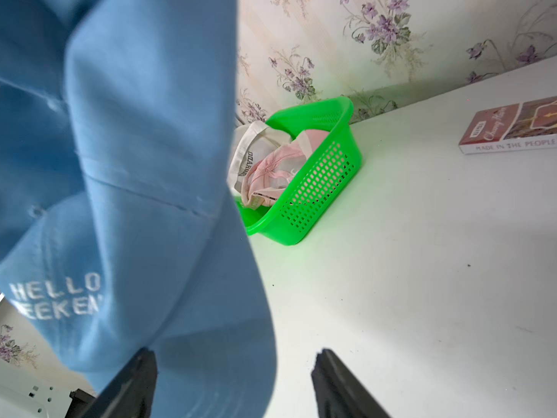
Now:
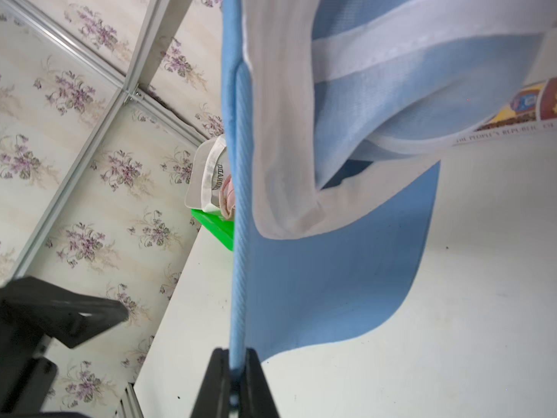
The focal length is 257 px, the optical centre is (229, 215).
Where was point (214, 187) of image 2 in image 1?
[241, 174]
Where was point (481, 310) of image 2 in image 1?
[492, 340]
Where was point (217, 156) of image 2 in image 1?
[249, 142]
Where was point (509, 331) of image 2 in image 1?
[521, 371]
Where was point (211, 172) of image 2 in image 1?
[240, 158]
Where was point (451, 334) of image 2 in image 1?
[450, 360]
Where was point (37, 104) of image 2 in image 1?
hidden
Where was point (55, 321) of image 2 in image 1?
moved
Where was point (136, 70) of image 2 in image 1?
hidden
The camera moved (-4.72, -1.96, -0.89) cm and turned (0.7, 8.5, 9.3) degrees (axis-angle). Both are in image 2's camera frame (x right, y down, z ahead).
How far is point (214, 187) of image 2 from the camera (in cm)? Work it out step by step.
Match in image 1: (241, 174)
Lens distortion: small
Without the rotation = (241, 174) rotated by (-0.7, -8.5, -9.3) degrees = (196, 179)
Disparity in x = 196 - 214 = -18 px
Pixels from centre = 196 - 229 = -33 px
Depth = (focal length · move right - pixels from centre · move ahead) / disparity = (257 · (-4.72) - (-33) · (-0.89)) / (-18) = (-1213.04 - 29.37) / (-18) = -1242.41 / (-18) = 69.0 cm
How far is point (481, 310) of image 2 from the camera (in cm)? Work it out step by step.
Match in image 1: (492, 340)
Lens distortion: small, but non-square pixels can throw off triangulation
Depth ≈ 23.3 cm
